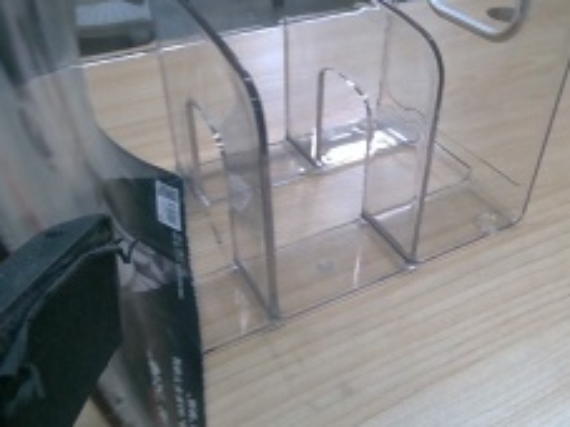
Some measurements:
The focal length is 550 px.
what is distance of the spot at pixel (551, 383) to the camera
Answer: Roughly 23 centimeters
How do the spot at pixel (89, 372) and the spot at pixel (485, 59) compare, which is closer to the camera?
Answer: The spot at pixel (89, 372)
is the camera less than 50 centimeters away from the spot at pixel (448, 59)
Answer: Yes
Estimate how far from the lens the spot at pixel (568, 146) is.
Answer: Roughly 37 centimeters
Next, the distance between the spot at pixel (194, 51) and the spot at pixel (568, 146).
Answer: Roughly 28 centimeters
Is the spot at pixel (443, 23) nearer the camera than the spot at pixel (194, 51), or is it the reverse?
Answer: The spot at pixel (194, 51)
